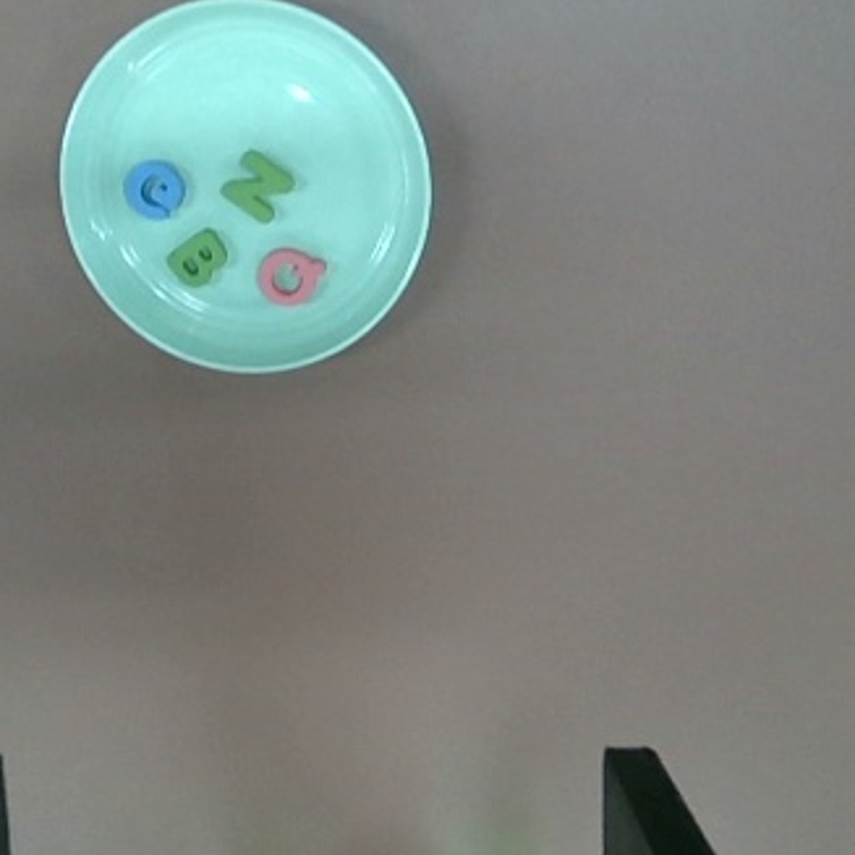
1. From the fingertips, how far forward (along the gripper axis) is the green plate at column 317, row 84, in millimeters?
Around 396 mm.
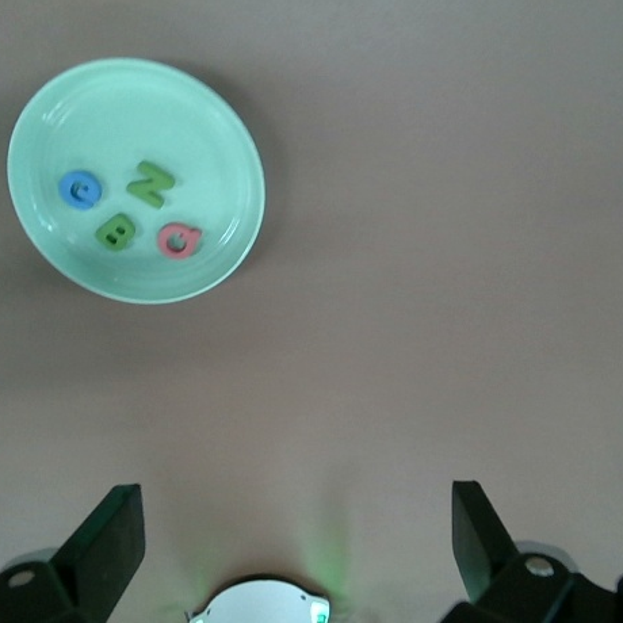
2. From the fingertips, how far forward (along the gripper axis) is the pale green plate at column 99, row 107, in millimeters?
Around 268 mm.
